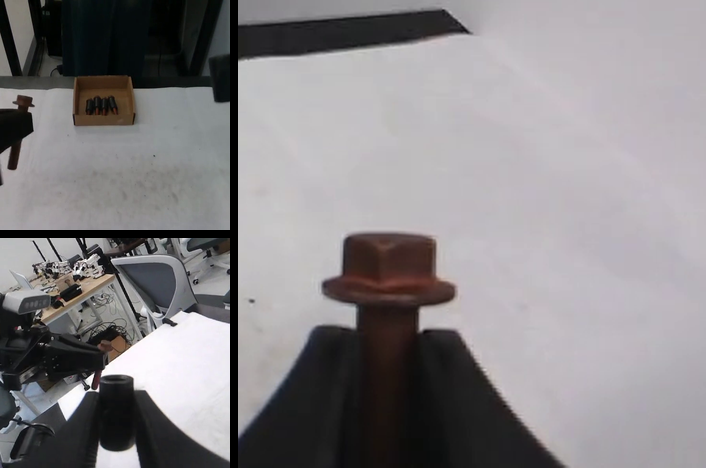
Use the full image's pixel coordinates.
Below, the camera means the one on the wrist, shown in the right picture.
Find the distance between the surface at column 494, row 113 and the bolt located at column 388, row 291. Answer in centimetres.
around 74.5 centimetres
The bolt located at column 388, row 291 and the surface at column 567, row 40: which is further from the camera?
the surface at column 567, row 40
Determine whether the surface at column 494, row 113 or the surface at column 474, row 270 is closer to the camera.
the surface at column 474, row 270
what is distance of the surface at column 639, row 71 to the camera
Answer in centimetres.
around 83.8 centimetres
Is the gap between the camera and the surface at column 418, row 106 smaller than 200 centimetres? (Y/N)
Y
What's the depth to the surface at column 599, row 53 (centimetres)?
around 86.0 centimetres
